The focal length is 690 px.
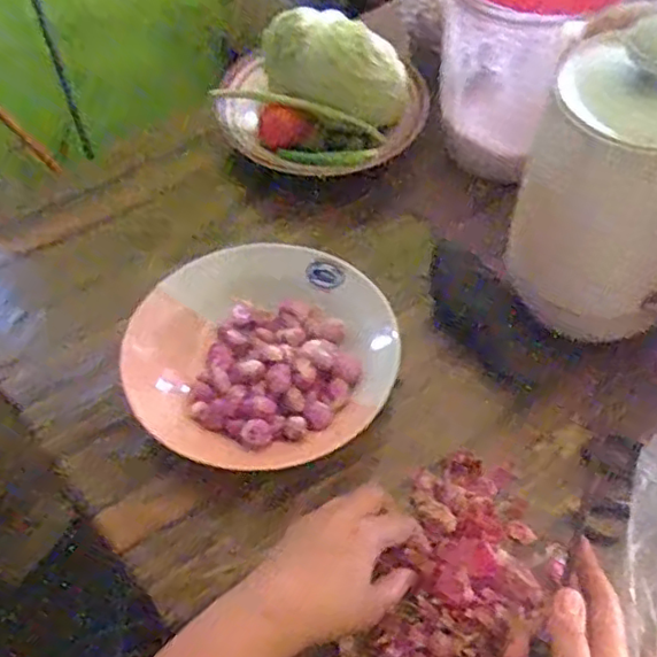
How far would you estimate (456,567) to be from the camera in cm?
42.6

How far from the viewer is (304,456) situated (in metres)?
0.48

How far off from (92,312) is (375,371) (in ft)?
0.84

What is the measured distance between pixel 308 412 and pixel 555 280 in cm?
20.5

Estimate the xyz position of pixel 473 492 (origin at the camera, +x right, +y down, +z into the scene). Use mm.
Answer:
(103, 117, 469)

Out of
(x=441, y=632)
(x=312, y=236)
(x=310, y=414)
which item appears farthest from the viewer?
(x=312, y=236)

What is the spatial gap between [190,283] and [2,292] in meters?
0.18

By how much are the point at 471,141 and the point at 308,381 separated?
0.990ft

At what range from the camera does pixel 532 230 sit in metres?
0.51

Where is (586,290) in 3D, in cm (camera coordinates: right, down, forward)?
(18.4, -2.4, 49.1)

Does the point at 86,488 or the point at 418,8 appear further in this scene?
the point at 418,8

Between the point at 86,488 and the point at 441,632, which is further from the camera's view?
the point at 86,488

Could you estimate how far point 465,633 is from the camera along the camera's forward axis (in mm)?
401

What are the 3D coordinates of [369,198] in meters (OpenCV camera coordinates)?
(0.041, -0.120, 0.692)

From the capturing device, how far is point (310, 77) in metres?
0.66

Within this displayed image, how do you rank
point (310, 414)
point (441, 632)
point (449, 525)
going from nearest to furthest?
point (441, 632)
point (449, 525)
point (310, 414)

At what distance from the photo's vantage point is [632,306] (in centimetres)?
48.0

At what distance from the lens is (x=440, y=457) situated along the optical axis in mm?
495

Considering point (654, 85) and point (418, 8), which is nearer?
point (654, 85)

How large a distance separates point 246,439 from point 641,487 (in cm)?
25.9

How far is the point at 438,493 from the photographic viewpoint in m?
0.47

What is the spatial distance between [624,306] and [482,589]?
0.22 meters

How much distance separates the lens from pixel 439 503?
46.0 centimetres
